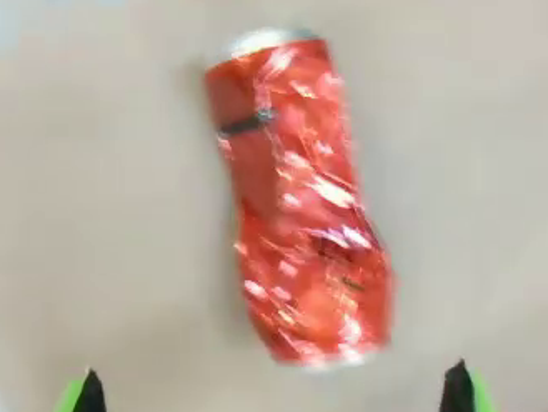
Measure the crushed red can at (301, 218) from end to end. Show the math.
Real span ≈ 14.5 cm
Opposite edges: (255, 32), (338, 364)
Span in pixels = sqrt((338 - 255)^2 + (364 - 32)^2) = 342 px
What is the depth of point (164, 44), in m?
0.26
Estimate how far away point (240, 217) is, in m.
0.24
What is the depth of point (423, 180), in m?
0.28
